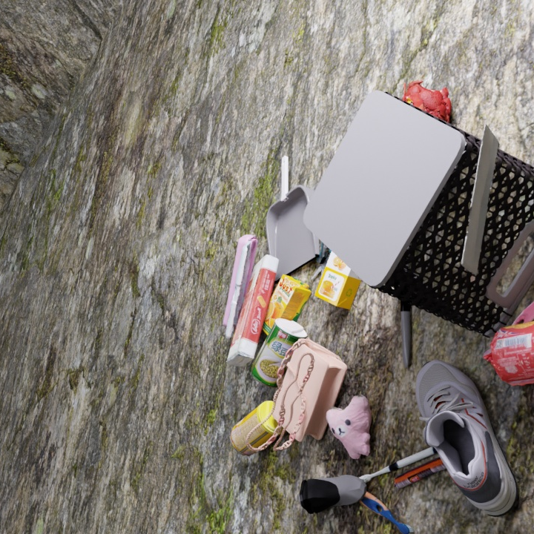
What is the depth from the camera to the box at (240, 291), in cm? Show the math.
Opposite edges: (249, 234), (229, 338)
Actual size across the view: about 21.9 cm
Size in pixels = sqrt((249 - 229)^2 + (338 - 234)^2) = 106 px
Focal length: about 680 px
Distance from the camera = focal length * actual size / size in pixels = 680 * 21.9 / 106 = 140.5 cm
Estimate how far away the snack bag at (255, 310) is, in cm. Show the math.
Opposite edges: (268, 254), (238, 366)
Actual size across the view: about 23.0 cm
Size in pixels = sqrt((268 - 238)^2 + (366 - 254)^2) = 116 px
Distance from the camera = focal length * actual size / size in pixels = 680 * 23.0 / 116 = 134.8 cm
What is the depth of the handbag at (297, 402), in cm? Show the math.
Opposite edges: (318, 343), (276, 450)
Actual size across the view: about 19.8 cm
Size in pixels = sqrt((318 - 276)^2 + (450 - 343)^2) = 115 px
Distance from the camera = focal length * actual size / size in pixels = 680 * 19.8 / 115 = 117.1 cm
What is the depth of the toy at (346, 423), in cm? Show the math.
Opposite edges: (353, 396), (353, 459)
Actual size across the view: about 10.3 cm
Size in pixels = 459 - 396 = 63 px
Distance from the camera = focal length * actual size / size in pixels = 680 * 10.3 / 63 = 111.2 cm
